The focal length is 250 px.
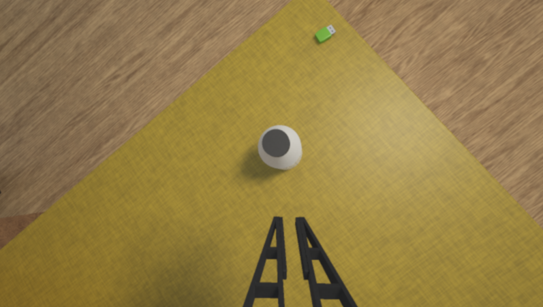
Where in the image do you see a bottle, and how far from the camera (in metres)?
(279, 147), 0.271 metres

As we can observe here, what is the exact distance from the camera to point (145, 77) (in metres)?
1.36

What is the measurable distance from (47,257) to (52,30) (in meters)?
1.64

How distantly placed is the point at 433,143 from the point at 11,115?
208.2cm

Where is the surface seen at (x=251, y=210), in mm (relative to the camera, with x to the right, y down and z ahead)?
(-31, 90, 396)

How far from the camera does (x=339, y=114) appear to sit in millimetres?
391

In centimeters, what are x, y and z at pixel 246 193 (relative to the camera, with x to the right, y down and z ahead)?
(-4.0, 6.4, 40.0)

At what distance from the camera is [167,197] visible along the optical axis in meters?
0.42

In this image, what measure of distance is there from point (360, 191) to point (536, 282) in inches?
9.88

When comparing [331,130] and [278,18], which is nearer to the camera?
[331,130]

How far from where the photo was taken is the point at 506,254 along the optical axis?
1.131ft

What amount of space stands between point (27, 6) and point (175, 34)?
98.9 cm

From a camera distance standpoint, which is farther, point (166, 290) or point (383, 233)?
point (166, 290)

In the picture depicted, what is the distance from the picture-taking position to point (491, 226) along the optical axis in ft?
1.15

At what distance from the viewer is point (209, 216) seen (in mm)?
404

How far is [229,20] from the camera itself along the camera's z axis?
132.6cm

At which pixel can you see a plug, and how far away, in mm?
(324, 34), 395 mm

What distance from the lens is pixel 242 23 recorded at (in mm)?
1315
